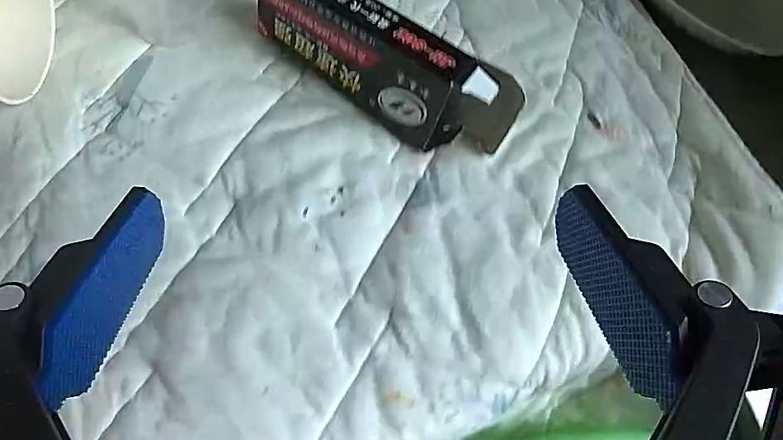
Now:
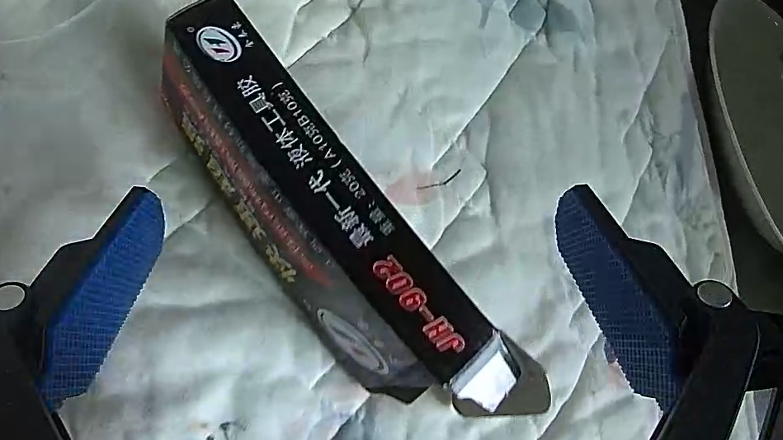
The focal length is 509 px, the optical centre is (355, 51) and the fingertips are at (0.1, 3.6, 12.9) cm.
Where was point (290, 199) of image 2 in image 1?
[343, 16]
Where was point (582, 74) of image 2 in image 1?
out of view
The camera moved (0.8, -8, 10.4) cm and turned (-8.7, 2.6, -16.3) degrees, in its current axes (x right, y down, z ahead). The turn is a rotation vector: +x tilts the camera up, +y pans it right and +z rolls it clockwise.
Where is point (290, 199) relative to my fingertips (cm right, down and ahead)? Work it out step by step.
In image 1: (343, 16)
Lens distortion: small
Corrected for the turn = (343, 16) rotated by (8.7, -2.6, 16.3) degrees = (341, -68)
Disparity in y = -68 - 199 = -267 px
Pixels from centre = -68 - 51 = -119 px
Depth = (focal length × move down - pixels from centre × move ahead) / disparity = (509 × (-8) - (-119) × 10.4) / (-267) = (-4072 - (-1237.6)) / (-267) = -2834.4 / (-267) = 10.6 cm
Right of the camera = (x - centre x) × depth / focal length = (290 - 355) × 10.6 / 509 = -1.4 cm
Down from the camera = (y - centre y) × depth / focal length = (199 - 51) × 10.6 / 509 = 3.1 cm
From the fingertips = (right, down, depth) - fingertips = (-1.4, 3.1, 10.6) - (0.1, 3.6, 12.9) = (-1.5, -0.5, -2.3) cm
Between the fingers? maybe
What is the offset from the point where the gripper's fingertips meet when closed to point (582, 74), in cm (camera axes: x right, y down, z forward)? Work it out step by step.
In image 1: out of view, so can't triangulate
Depth ≈ 19.8 cm
Right of the camera ≈ 9.5 cm
Down from the camera ≈ 1.0 cm
From the fingertips = (right, down, depth) - fingertips = (9.5, 1.0, 19.8) - (0.1, 3.6, 12.9) = (9.4, -2.6, 6.9) cm
Between the fingers? no
